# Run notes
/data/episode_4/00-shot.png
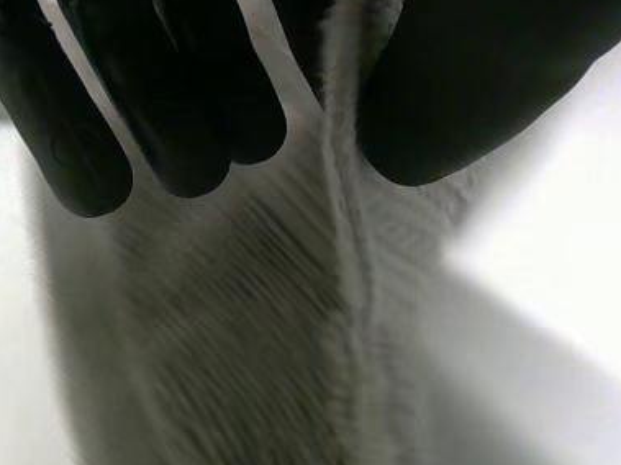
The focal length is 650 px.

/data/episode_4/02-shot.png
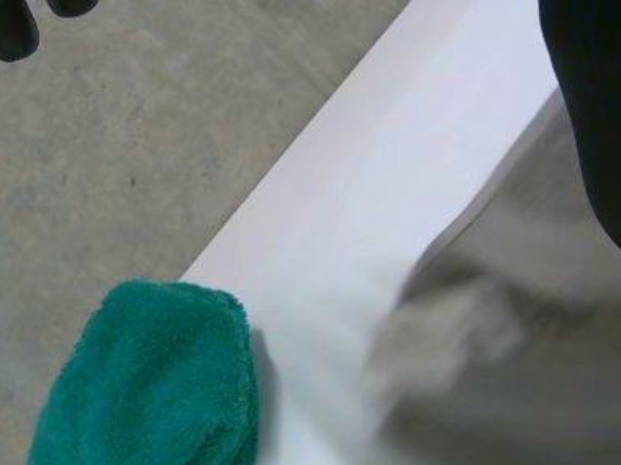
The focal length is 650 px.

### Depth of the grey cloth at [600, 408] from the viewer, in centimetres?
It's 20.7 cm away.

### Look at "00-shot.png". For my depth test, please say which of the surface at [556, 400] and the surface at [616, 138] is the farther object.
the surface at [616, 138]

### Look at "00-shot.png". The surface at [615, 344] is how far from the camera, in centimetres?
Depth: 17.9 cm.

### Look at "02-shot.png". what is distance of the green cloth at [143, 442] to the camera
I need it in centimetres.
Looks like 27.8 cm.

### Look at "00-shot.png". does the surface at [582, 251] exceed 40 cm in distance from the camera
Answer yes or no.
No.

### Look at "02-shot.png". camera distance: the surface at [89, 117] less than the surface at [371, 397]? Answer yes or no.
No.

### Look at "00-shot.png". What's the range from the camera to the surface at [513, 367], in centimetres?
Close to 18.2 cm.

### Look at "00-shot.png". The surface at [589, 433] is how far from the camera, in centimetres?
Estimated at 17.2 cm.

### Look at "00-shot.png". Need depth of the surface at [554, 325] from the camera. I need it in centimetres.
Roughly 18.3 cm.

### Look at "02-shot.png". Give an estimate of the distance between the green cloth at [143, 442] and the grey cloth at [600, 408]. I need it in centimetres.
Roughly 18.0 cm.

